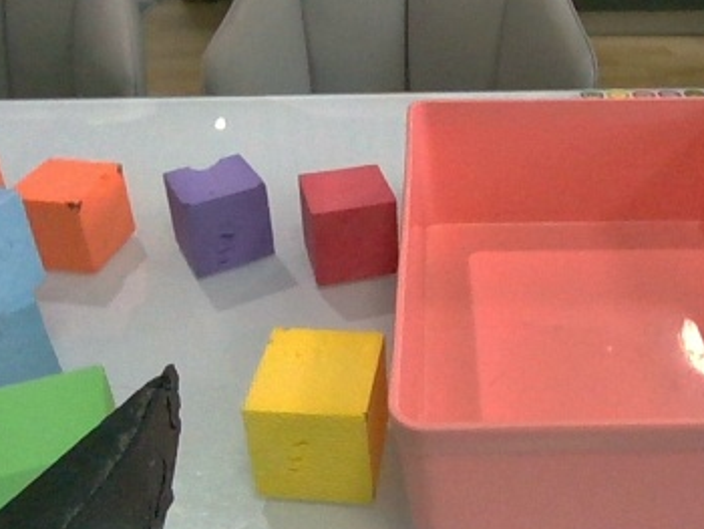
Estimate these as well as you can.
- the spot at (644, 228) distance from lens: 0.602 m
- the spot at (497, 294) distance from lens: 0.550 m
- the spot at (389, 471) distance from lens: 0.429 m
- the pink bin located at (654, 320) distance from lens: 0.514 m
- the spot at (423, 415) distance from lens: 0.461 m
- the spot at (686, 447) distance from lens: 0.308 m
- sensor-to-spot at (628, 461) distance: 0.315 m
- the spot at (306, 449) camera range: 0.394 m
